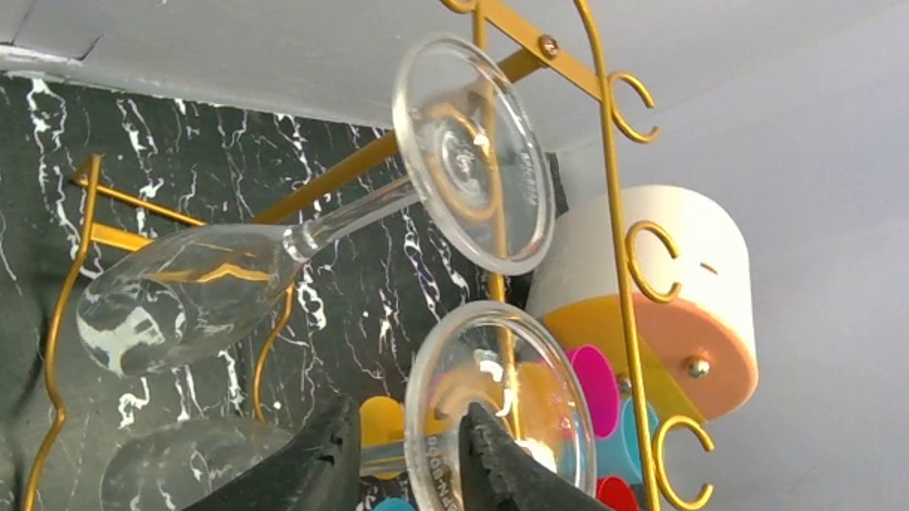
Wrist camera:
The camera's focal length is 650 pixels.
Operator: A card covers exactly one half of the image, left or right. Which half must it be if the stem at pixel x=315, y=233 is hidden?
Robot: Left.
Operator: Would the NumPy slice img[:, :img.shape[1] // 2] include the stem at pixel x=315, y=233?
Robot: Yes.
